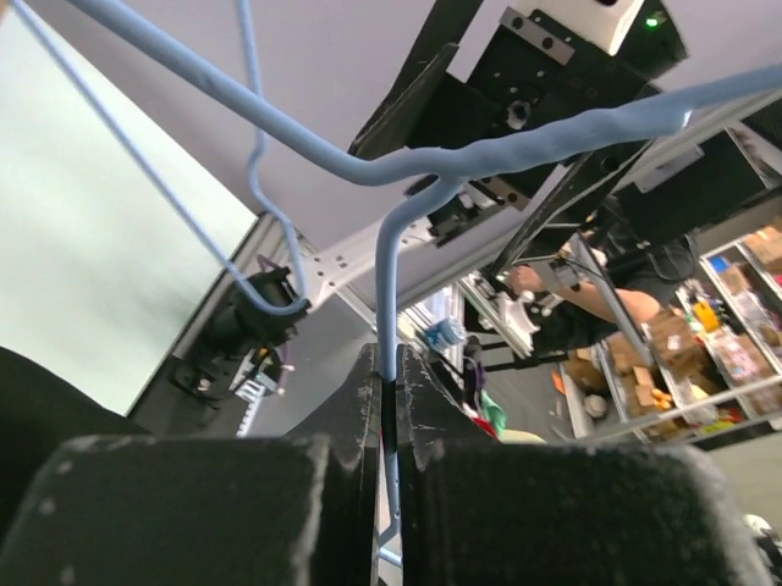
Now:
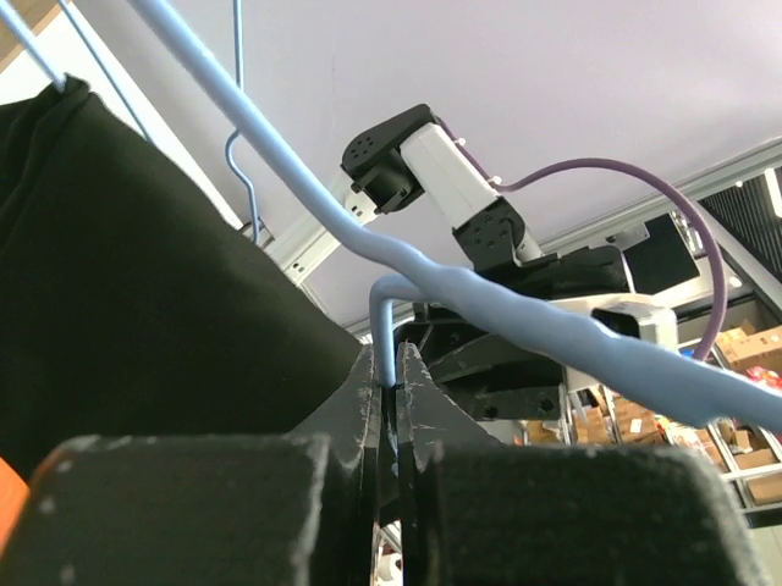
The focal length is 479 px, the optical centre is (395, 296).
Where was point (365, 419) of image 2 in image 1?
on the gripper
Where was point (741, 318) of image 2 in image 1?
[770, 215]
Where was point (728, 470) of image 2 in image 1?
[774, 372]
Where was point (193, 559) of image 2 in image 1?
on the gripper
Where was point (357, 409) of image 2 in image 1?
on the gripper
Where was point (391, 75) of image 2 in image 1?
[393, 21]
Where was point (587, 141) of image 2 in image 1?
hidden
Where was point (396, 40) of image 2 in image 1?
out of view
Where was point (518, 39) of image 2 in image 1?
out of view
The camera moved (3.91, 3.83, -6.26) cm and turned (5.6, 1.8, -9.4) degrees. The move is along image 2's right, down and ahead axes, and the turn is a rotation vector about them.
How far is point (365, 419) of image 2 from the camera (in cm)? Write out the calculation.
Match in image 1: it moves with the camera, so can't triangulate
Estimated depth ~ 8.7 cm
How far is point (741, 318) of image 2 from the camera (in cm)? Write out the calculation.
Match in image 1: (770, 215)
Lens distortion: small
Without the rotation = (770, 215) rotated by (-5.6, -1.8, 9.4) degrees = (749, 323)
Parallax in x = 749 - 741 = 8 px, too small to triangulate
Estimated depth ~ 442.8 cm
